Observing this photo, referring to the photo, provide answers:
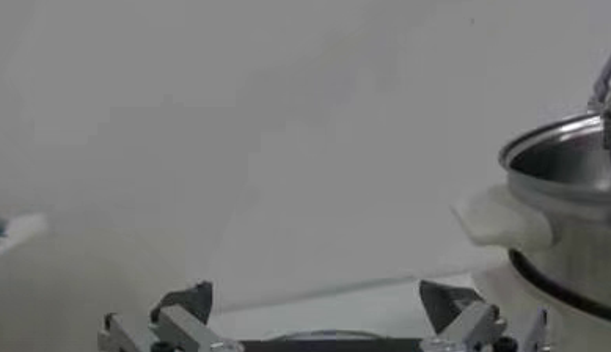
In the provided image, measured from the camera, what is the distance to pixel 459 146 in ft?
2.245

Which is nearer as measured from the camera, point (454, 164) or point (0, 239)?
point (0, 239)

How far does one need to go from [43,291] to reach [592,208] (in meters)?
0.747

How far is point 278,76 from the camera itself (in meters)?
0.675

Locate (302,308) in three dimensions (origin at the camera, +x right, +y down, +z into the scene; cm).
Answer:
(-0.5, 18.0, 70.4)

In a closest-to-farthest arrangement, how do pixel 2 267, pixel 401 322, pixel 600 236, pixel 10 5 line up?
1. pixel 600 236
2. pixel 401 322
3. pixel 10 5
4. pixel 2 267

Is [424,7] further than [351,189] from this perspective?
No

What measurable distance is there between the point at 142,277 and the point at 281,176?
25.6 cm

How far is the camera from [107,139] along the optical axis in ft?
2.313

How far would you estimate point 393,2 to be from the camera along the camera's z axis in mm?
648

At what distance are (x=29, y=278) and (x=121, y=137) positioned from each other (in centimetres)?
26.6

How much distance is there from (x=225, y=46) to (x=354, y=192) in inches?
10.19

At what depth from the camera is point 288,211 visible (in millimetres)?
715

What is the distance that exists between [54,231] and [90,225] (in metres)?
0.057

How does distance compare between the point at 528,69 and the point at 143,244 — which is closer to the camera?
the point at 528,69

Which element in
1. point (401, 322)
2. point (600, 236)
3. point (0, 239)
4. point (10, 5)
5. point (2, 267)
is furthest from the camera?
point (2, 267)

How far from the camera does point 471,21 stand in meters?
0.648

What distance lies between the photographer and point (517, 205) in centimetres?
33.1

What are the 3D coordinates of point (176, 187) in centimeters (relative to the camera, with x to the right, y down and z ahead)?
(-18.0, 1.6, 71.5)

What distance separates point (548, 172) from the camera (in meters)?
0.428

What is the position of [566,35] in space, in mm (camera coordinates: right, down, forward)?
(324, -175, 646)

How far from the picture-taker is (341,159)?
69.6cm

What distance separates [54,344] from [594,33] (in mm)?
872
